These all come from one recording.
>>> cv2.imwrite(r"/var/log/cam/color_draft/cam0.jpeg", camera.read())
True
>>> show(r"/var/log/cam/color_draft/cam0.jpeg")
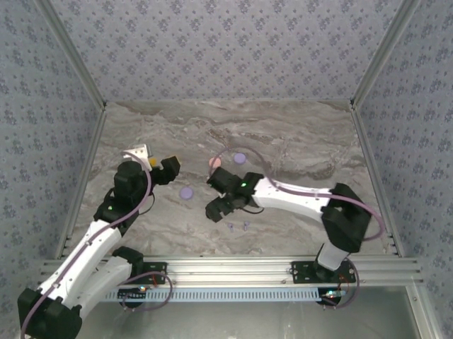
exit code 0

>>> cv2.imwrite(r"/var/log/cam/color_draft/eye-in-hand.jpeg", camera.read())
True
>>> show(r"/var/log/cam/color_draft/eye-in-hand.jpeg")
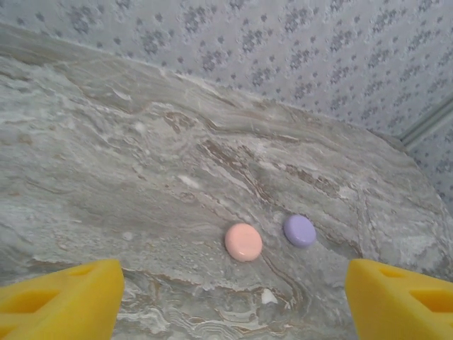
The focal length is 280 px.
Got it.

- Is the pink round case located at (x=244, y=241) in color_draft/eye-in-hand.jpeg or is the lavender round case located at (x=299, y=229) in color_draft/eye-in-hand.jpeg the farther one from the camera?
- the lavender round case
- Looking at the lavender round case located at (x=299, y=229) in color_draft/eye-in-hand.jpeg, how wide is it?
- 0.048 metres
